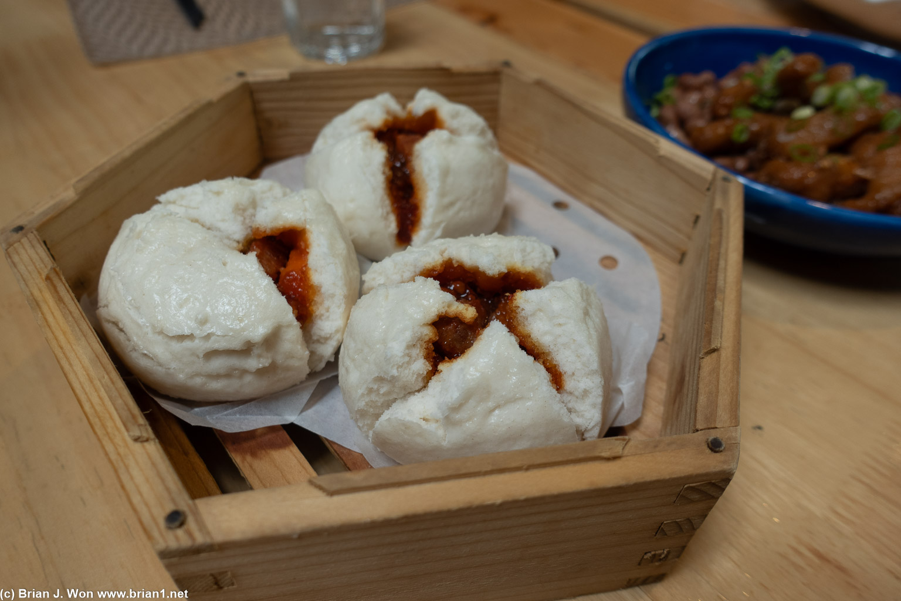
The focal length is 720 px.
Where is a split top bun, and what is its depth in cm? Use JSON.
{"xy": [474, 350], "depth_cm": 18.5}
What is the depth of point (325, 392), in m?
0.22
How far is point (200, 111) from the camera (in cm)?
25.7
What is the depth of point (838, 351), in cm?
24.8
